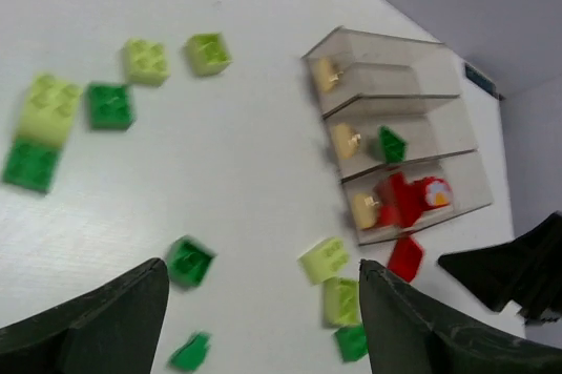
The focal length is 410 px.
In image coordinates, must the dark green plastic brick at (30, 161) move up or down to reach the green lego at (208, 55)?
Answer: up
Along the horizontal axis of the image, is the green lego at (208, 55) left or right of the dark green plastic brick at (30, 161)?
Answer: right
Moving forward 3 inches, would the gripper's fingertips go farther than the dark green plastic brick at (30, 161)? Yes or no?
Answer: No
